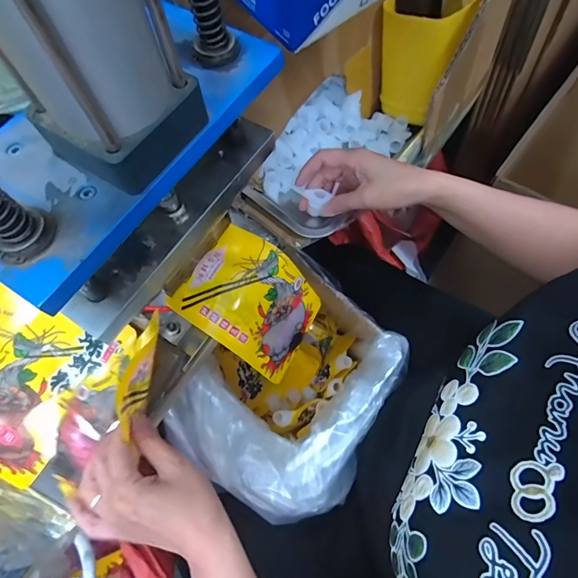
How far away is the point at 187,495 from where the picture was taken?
0.949 ft

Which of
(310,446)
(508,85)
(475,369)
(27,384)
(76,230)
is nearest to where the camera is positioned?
(76,230)

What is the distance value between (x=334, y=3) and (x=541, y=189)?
4.296ft

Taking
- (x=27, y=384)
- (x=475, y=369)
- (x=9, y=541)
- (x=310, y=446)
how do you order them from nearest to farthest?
(x=475, y=369) < (x=9, y=541) < (x=27, y=384) < (x=310, y=446)

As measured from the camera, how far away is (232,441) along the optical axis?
496 mm

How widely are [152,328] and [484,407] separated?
30.2 cm

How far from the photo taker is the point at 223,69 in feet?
0.853

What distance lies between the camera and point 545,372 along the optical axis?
9.30 inches

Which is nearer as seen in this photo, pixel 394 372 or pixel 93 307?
pixel 93 307

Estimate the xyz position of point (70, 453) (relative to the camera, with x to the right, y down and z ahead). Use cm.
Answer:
(-20.5, 15.5, 34.6)

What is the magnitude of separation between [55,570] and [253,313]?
1.005 feet

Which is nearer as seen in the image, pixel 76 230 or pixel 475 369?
pixel 76 230

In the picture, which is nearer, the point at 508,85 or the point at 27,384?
the point at 27,384

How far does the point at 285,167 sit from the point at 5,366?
384 mm

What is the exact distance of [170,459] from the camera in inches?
11.94

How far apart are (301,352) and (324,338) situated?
6.5 centimetres

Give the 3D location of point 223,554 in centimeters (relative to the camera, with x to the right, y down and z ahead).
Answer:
(-5.0, 20.1, 27.8)

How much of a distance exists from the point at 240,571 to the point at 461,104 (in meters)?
0.566

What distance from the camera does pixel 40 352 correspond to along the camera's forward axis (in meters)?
0.383

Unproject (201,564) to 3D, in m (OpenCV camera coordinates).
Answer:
(-0.066, 0.208, 0.276)

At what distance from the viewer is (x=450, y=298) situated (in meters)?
0.594

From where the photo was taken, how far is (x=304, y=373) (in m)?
0.615

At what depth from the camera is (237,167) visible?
331 mm
